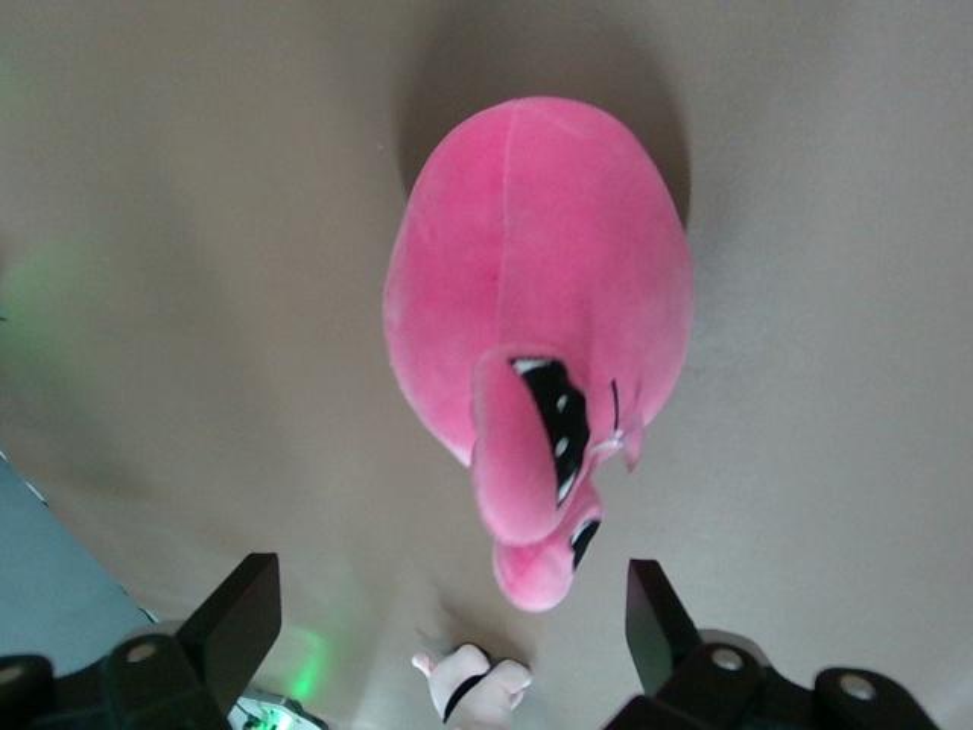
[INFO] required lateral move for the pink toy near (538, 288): right
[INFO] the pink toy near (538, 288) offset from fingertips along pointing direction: 2 inches
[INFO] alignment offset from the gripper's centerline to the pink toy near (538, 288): 1 inch to the right, 3 inches up
